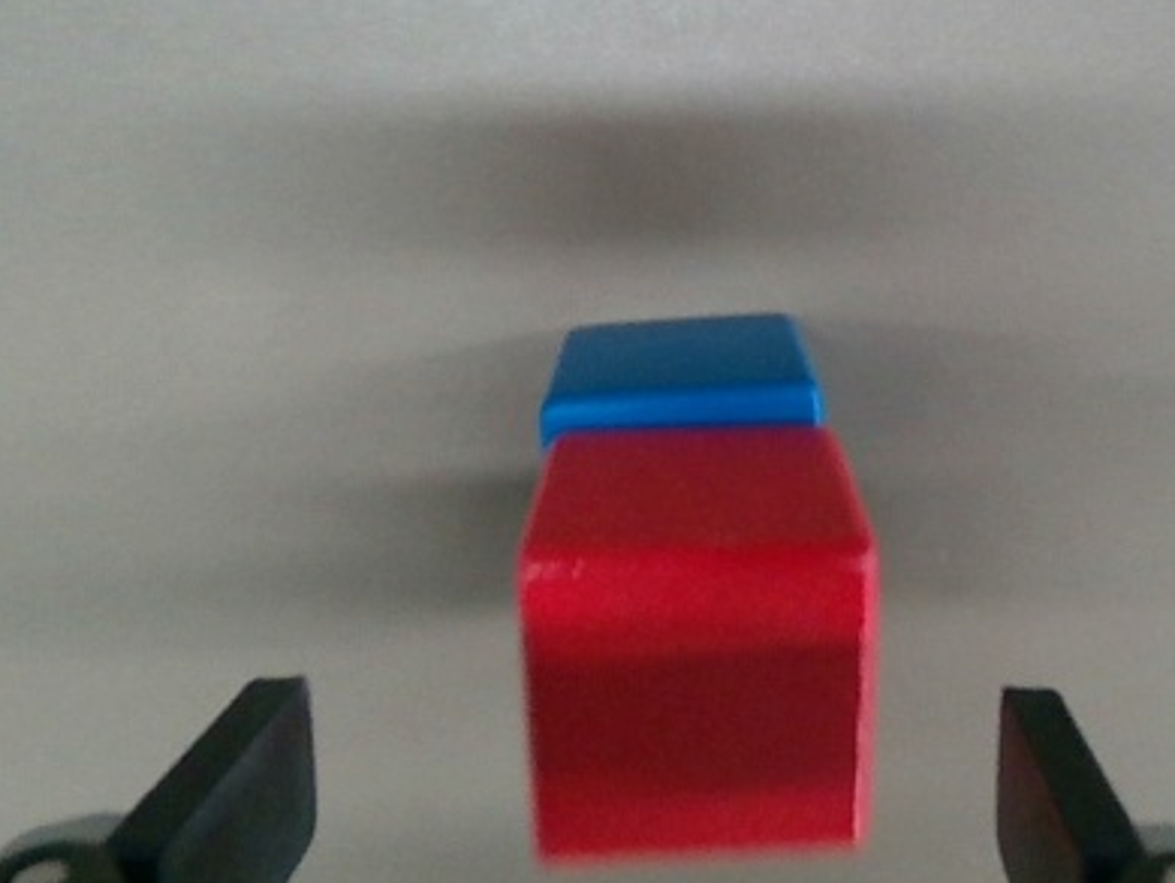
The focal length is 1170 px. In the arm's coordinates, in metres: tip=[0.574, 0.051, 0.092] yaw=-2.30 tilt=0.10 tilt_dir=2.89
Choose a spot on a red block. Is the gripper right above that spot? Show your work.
Red block: at (697, 676)
Spot straight below the gripper: (665, 711)
Offset right in the image ≈ 0.005 m
Offset up in the image ≈ 0.005 m
Image right, in the arm's axes = (cos(yaw), sin(yaw)) = (cos(-2.30), sin(-2.30)) = (-0.666, -0.746)
Image up, in the arm's axes = (-sin(yaw), cos(yaw)) = (0.746, -0.666)
Move = offset right * image right + offset up * image up = 0.005 * (-0.666, -0.746) + 0.005 * (0.746, -0.666) = (0.000, -0.007) m
Target = tip + move = (0.574, 0.051) + (0.000, -0.007) = (0.574, 0.044) m
Distance to move = sqrt(0.000^2 + (-0.007)^2) = 0.007 m
Lined up (within 0.02 m)? 0.007 < 0.02, so yes
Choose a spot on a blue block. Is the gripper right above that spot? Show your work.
Blue block: at (682, 375)
Spot straight below the gripper: (665, 711)
Offset right in the image ≈ 0.004 m
Offset up in the image ≈ 0.032 m
Image right, in the arm's axes = (cos(yaw), sin(yaw)) = (cos(-2.30), sin(-2.30)) = (-0.666, -0.746)
Image up, in the arm's axes = (-sin(yaw), cos(yaw)) = (0.746, -0.666)
Move = offset right * image right + offset up * image up = 0.004 * (-0.666, -0.746) + 0.032 * (0.746, -0.666) = (0.021, -0.024) m
Target = tip + move = (0.574, 0.051) + (0.021, -0.024) = (0.595, 0.027) m
Distance to move = sqrt(0.021^2 + (-0.024)^2) = 0.032 m
Lined up (within 0.02 m)? 0.032 >= 0.02, so no
